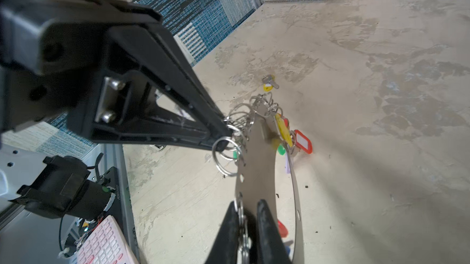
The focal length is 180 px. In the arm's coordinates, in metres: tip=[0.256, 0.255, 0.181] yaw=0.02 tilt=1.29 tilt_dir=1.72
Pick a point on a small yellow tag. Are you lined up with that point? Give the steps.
Small yellow tag: at (267, 86)
Spot straight below the gripper: (246, 211)
Gap right in the image ~ -0.018 m (measured in the arm's xy plane; from this camera angle, the point appears right of the landing spot)
Gap up in the image ~ 0.292 m
Image right, in the arm's axes = (cos(yaw), sin(yaw)) = (cos(0.02), sin(0.02)) = (1.000, 0.020)
Image up, in the arm's axes = (-sin(yaw), cos(yaw)) = (-0.020, 1.000)
Move = gap right * image right + gap up * image up = -0.018 * (1.000, 0.020) + 0.292 * (-0.020, 1.000) = (-0.024, 0.292) m
New position = tip + move = (0.256, 0.255) + (-0.024, 0.292) = (0.232, 0.547) m
Length of the move = sqrt((-0.024)**2 + 0.292**2) = 0.293 m
Lined up (within 0.02 m)? 0.293 >= 0.02, so no
